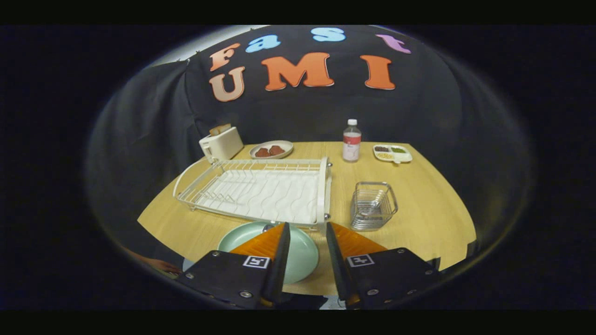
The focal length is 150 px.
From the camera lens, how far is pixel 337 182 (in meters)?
0.459

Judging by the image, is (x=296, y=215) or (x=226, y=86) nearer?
(x=296, y=215)

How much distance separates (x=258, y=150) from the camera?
702 mm

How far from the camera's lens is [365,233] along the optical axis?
28.6cm

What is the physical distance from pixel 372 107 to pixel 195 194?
34.19 inches

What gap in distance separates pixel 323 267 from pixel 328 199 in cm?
19.0

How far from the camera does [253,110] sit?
0.741 meters

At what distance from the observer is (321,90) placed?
23.73 inches

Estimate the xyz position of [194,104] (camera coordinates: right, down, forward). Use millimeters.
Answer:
(-763, -562, 777)

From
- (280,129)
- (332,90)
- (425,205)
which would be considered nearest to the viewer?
(425,205)

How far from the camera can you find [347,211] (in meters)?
0.356

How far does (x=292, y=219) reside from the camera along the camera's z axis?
34.7cm

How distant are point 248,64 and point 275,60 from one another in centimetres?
16.1

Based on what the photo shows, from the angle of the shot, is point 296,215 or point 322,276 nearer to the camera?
point 322,276

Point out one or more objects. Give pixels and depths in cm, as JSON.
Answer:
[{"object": "bottle", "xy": [352, 141], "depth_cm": 47.5}, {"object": "square black-and-white marker", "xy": [256, 261], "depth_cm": 7.1}]

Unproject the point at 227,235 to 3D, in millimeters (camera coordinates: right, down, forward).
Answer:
(-162, 156, 280)

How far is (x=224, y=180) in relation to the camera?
0.529 m

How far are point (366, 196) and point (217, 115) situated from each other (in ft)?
3.190
